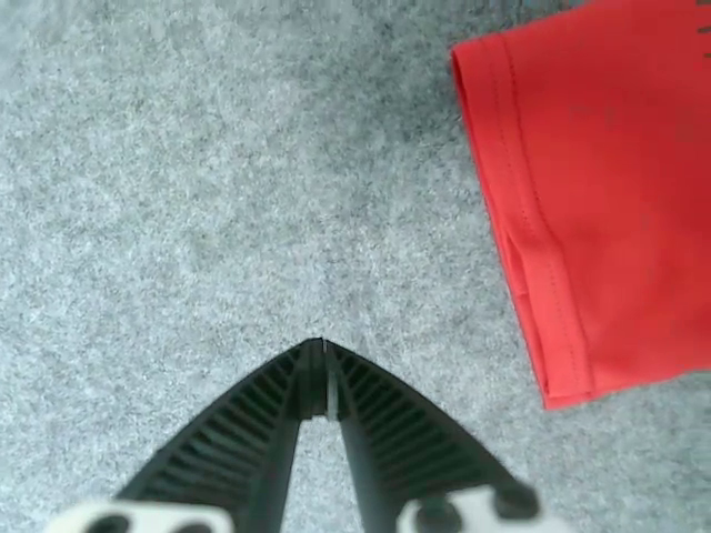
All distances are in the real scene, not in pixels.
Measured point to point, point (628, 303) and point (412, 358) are 3.5 in apart.
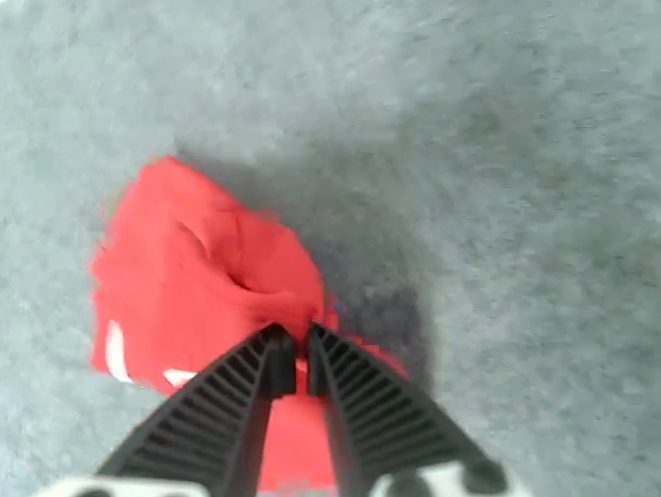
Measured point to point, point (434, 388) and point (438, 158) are 4.8 in apart.
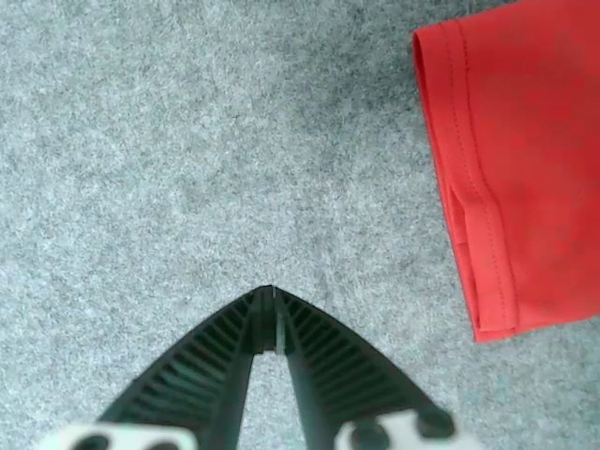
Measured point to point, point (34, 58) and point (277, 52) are 5.0 in apart.
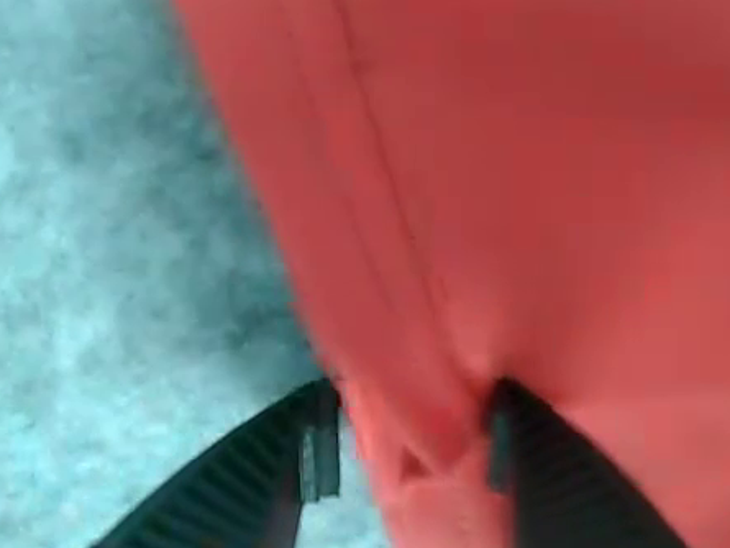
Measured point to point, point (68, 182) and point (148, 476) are 2.2 in apart.
